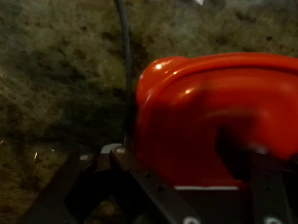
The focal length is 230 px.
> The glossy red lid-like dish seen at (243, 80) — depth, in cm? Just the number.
15.8
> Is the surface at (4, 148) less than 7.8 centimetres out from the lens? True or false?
false
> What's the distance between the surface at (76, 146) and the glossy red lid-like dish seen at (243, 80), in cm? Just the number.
13.1
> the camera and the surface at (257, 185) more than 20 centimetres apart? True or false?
false
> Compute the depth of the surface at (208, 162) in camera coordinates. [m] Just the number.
0.179
